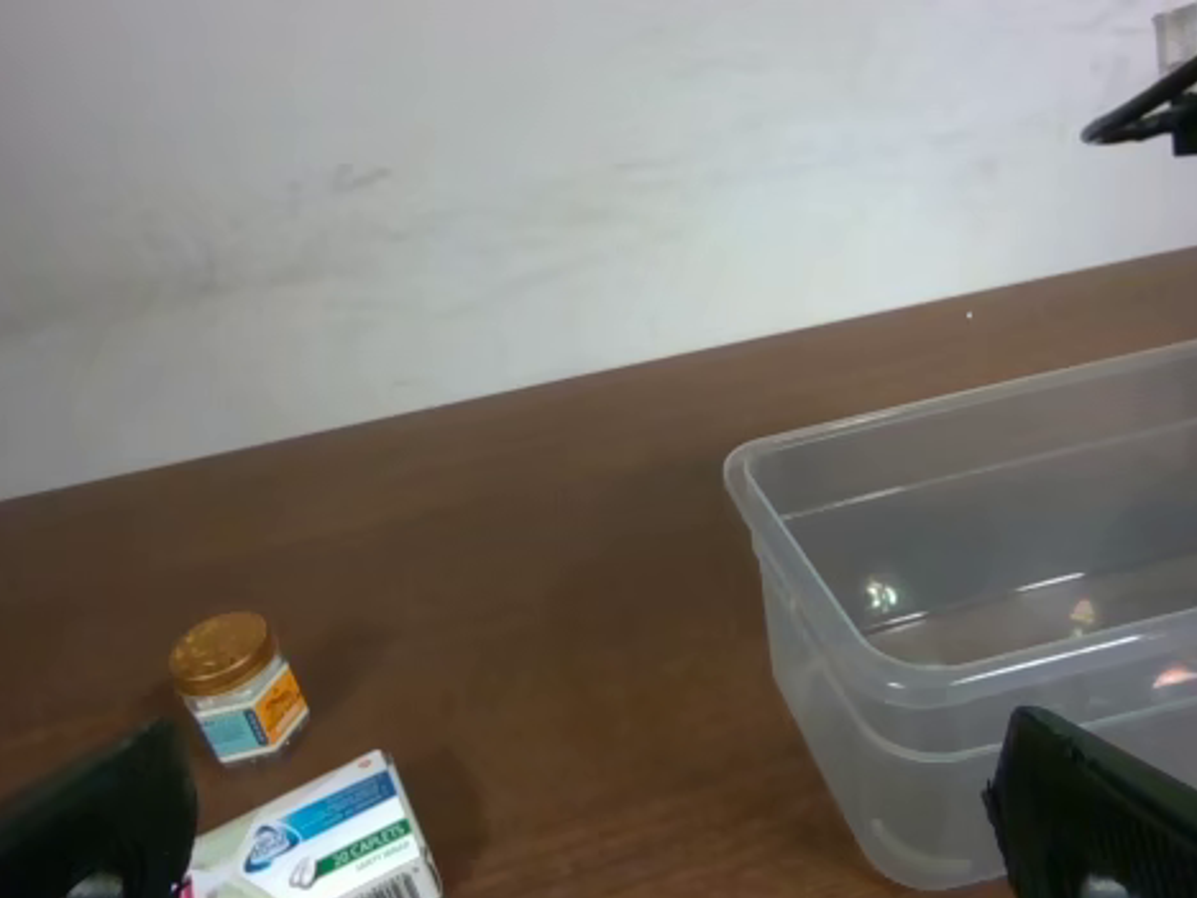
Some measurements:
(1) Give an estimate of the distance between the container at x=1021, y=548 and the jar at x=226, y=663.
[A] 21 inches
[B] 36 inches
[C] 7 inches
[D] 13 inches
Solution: D
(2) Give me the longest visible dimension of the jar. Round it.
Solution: 2 inches
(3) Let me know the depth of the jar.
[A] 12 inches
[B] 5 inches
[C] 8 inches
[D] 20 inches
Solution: A
